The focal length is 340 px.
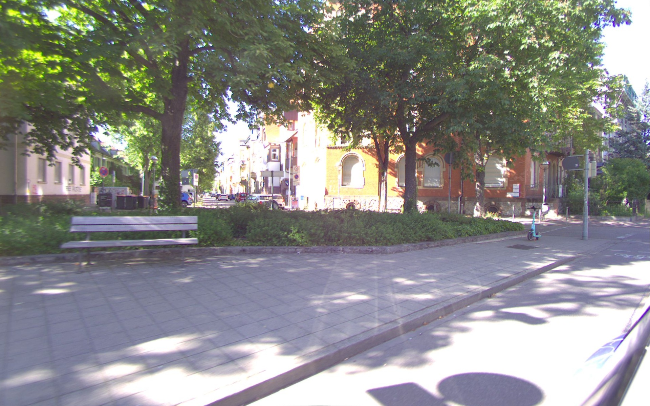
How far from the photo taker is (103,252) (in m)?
6.22

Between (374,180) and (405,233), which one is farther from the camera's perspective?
(374,180)

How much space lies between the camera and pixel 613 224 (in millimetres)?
19058

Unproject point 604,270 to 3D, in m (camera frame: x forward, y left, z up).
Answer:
(7.17, -6.06, -1.47)

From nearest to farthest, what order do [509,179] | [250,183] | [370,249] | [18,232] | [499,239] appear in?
[18,232], [370,249], [499,239], [509,179], [250,183]

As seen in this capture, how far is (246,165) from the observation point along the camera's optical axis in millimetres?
76968

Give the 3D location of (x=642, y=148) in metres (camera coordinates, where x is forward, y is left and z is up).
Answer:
(32.73, -31.35, 4.75)

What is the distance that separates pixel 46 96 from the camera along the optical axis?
7.75 m

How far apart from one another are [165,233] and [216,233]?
1.02 meters

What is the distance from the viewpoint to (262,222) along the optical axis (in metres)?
7.99

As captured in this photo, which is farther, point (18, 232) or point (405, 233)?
point (405, 233)

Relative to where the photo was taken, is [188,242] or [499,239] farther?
[499,239]

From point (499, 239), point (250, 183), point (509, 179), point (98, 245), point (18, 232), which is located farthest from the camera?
point (250, 183)

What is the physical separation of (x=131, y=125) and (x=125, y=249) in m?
37.5

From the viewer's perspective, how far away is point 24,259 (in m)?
5.72

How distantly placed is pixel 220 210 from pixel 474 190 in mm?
21351

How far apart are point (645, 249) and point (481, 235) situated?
16.5 ft

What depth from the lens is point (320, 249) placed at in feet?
25.0

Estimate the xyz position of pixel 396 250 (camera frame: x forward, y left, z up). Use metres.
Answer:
(8.00, -1.81, -1.17)

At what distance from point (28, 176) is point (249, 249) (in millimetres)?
21861

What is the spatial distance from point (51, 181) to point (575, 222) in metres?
35.0

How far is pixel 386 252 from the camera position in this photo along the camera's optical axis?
7.74 meters

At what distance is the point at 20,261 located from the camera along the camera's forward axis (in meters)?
5.68
